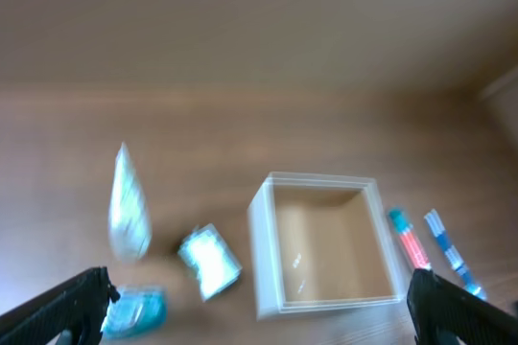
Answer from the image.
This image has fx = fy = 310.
With respect to the gripper tips, the lateral displacement of the bottle at (x=129, y=215) is 0.136 m to the left.
Looking through the camera, the bottle at (x=129, y=215) is about 0.323 m away.
